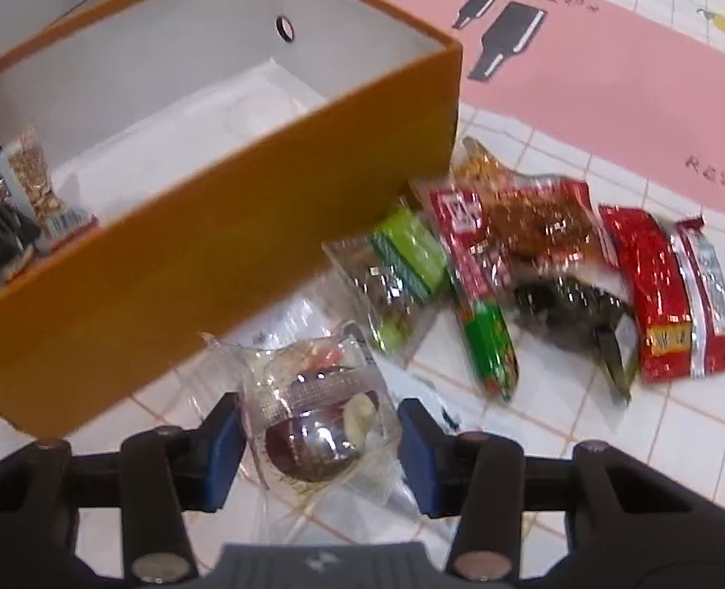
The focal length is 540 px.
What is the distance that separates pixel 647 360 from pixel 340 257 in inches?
7.03

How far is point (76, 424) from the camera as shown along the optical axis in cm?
26.5

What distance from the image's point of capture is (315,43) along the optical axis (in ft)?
1.222

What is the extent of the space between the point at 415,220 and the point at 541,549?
7.10 inches

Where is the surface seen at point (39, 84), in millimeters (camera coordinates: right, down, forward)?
(-223, -147, 314)

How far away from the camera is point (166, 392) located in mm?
281

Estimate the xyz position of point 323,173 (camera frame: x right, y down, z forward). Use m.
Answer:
(-0.019, -0.058, 0.259)

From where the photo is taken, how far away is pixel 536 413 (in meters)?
0.274

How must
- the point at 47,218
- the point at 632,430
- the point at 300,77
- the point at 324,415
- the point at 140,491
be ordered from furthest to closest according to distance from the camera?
the point at 300,77 → the point at 47,218 → the point at 632,430 → the point at 324,415 → the point at 140,491

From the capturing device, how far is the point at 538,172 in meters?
0.369

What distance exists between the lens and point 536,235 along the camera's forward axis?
0.990 feet

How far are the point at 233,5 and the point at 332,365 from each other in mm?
350

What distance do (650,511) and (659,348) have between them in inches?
9.29

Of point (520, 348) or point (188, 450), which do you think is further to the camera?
point (520, 348)

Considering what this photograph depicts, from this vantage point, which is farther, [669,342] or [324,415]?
[669,342]

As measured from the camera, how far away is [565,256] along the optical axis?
30.1 cm

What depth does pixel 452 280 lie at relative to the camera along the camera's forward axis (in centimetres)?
28.3

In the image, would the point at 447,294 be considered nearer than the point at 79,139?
Yes

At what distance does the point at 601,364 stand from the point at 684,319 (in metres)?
0.058

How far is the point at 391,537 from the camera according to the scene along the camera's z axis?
0.797ft

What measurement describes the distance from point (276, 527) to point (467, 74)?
374mm

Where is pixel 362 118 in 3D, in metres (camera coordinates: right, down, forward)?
(0.001, -0.083, 0.251)

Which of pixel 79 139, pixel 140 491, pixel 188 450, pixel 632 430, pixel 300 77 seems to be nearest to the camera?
pixel 140 491
